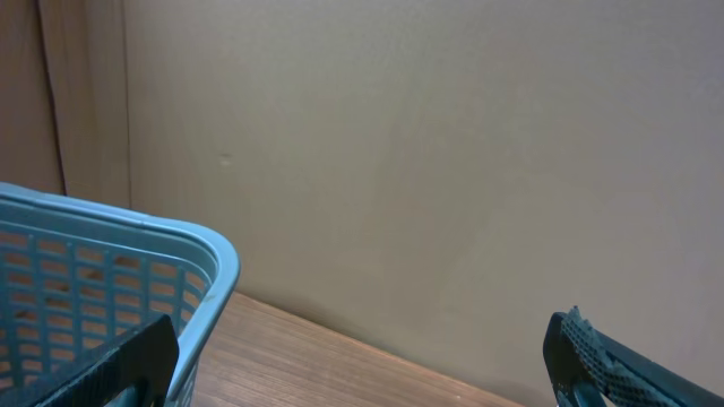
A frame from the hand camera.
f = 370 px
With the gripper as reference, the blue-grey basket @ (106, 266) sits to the left.
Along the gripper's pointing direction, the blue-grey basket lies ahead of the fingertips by 22.0 cm.
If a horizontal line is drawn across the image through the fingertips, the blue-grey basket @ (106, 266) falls above it.
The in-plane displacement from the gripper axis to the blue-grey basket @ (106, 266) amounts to 24.9 cm to the left and 13.8 cm down.
